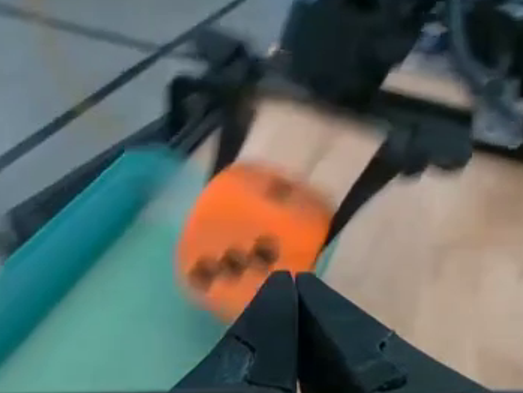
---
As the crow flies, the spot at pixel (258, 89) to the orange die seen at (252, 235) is 3.7 in.
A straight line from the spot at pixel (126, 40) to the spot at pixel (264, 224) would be 105.3 in long.
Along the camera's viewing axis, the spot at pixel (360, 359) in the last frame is 2.6 in out.
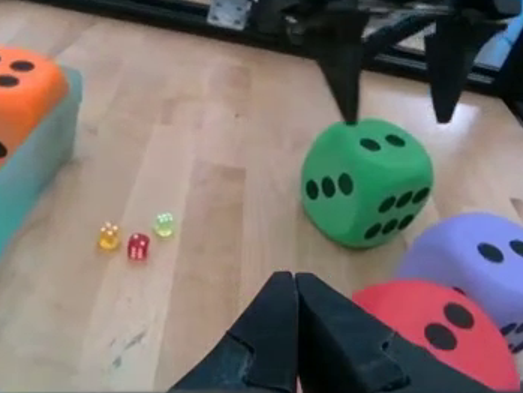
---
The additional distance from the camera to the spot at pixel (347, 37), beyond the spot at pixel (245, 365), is 10.1 in.
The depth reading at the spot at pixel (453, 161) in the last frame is 21.4 in.
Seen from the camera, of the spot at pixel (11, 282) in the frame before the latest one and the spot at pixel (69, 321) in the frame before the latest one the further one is the spot at pixel (69, 321) in the frame before the latest one.
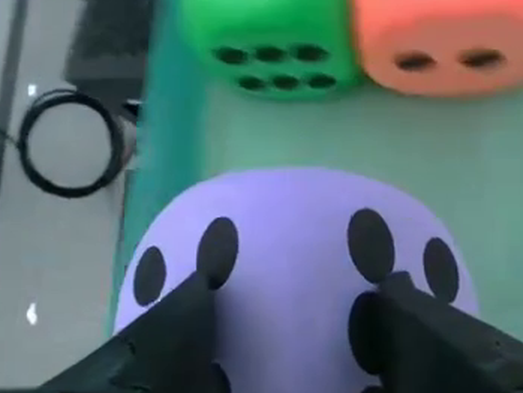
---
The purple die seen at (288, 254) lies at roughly 3.9 in from the camera.
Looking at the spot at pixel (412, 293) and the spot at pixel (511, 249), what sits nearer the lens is the spot at pixel (412, 293).
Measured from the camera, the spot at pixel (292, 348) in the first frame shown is 2.8 in away.
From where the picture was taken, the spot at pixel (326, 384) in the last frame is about 3.6 in away.
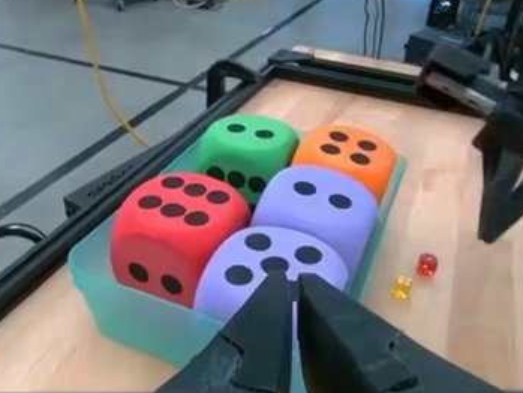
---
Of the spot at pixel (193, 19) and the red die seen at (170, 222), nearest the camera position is the red die seen at (170, 222).
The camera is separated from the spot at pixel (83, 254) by 12.6 in.
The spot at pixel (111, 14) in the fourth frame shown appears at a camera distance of 155.8 in.
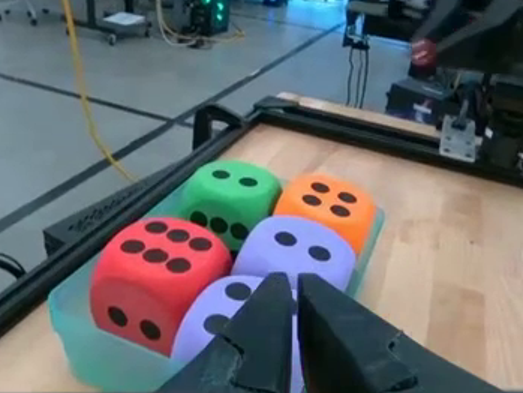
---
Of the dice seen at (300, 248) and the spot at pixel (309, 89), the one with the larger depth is the spot at pixel (309, 89).
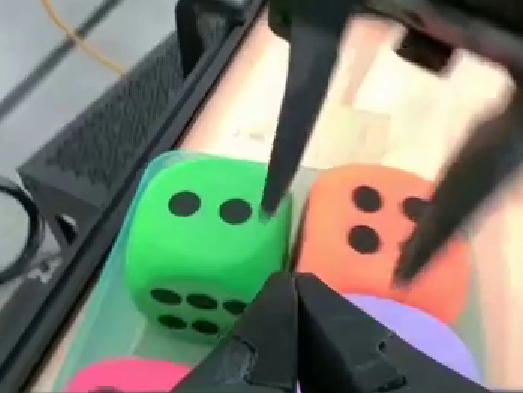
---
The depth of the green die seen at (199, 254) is 8.4 in.
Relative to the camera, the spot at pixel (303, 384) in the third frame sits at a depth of 3.6 in.
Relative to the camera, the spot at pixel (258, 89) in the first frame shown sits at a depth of 11.8 in.
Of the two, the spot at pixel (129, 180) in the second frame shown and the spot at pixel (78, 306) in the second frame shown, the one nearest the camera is the spot at pixel (78, 306) in the second frame shown.
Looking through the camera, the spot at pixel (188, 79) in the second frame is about 21.8 in away.
